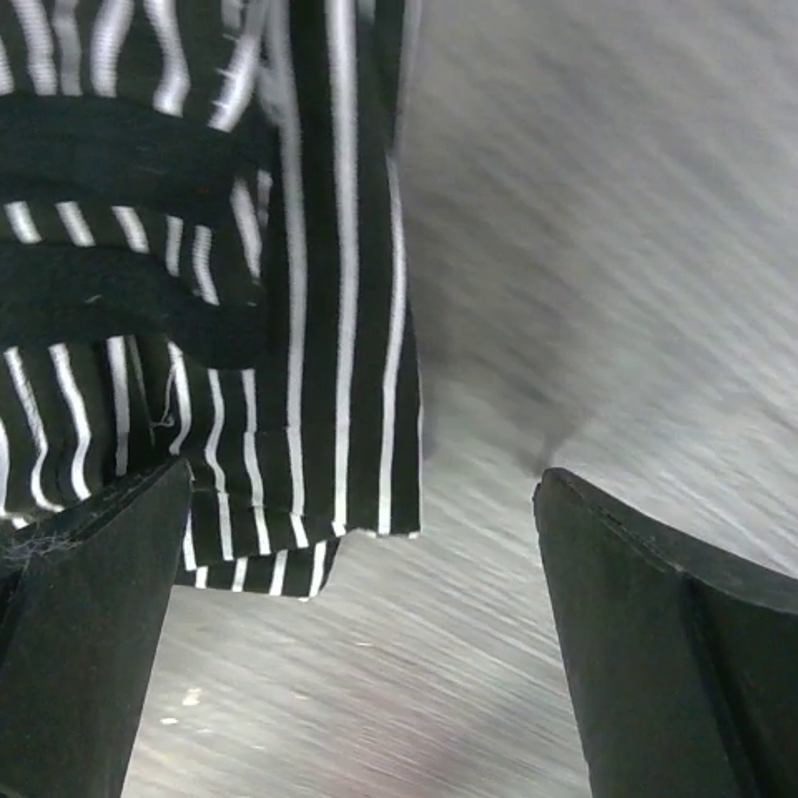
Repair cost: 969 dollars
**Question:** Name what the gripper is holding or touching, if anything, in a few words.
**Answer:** Touching the striped fabric

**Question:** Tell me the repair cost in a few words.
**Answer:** 969 dollars

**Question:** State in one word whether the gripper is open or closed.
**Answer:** Open

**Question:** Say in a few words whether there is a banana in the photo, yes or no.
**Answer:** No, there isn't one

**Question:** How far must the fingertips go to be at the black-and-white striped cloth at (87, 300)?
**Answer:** approximately 7 cm

